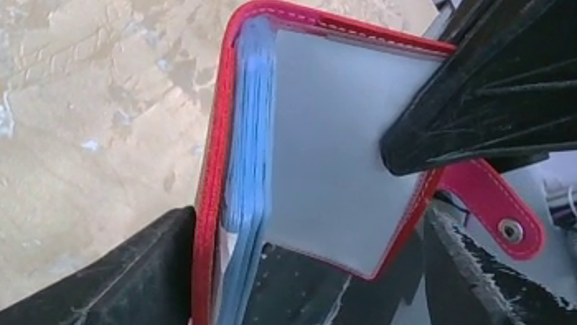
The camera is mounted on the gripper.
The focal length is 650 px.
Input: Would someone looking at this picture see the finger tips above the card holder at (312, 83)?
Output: no
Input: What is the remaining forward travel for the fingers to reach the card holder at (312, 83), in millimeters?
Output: 52mm
